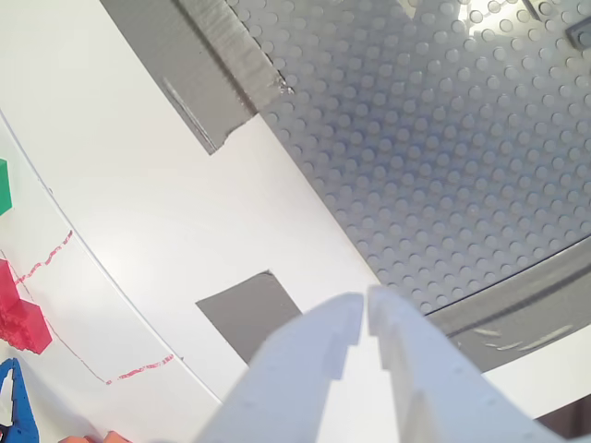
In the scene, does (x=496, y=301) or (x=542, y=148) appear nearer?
(x=542, y=148)

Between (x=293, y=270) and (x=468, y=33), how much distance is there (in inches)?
5.09

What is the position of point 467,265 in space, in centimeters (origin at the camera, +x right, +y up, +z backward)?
(6.1, -2.7, -20.6)

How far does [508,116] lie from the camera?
0.570 ft

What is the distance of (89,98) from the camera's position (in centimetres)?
21.5

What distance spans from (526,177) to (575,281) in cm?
5.8

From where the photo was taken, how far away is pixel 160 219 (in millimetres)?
234

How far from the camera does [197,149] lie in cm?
21.3

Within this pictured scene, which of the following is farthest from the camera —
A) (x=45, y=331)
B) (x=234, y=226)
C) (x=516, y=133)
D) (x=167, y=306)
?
(x=45, y=331)

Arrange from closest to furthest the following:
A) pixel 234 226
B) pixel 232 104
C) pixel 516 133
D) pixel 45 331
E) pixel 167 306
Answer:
pixel 516 133 → pixel 232 104 → pixel 234 226 → pixel 167 306 → pixel 45 331

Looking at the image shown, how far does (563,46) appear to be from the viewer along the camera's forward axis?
156 millimetres

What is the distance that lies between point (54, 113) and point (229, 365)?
0.550 feet

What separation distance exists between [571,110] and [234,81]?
0.437 feet

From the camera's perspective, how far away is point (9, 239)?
0.895 ft

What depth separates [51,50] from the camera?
20.8 cm

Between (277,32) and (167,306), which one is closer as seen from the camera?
(277,32)

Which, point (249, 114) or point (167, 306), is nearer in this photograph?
point (249, 114)

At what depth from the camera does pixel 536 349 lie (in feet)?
0.712

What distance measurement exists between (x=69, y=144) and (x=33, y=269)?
10.7 cm

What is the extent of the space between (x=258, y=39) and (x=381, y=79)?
5.0 centimetres

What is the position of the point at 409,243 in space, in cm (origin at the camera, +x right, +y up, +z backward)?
(3.5, -1.7, -20.6)

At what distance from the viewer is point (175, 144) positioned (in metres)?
0.214

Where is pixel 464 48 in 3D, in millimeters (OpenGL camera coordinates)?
(50, 55, -168)
